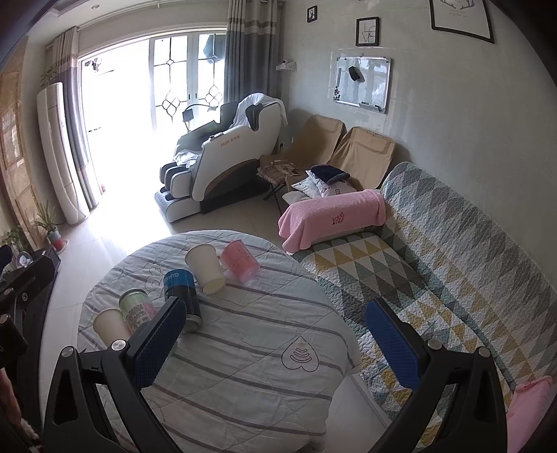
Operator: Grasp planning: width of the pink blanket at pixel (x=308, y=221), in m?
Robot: 0.195 m
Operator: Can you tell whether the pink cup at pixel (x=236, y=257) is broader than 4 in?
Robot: no
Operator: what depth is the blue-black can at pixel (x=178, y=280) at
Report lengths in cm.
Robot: 37.5 cm
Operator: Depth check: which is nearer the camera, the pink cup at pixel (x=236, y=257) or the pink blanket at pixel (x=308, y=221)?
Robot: the pink cup
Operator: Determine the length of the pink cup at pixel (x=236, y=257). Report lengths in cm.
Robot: 8.6 cm
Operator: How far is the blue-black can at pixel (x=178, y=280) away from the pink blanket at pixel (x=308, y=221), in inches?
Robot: 27.7 in
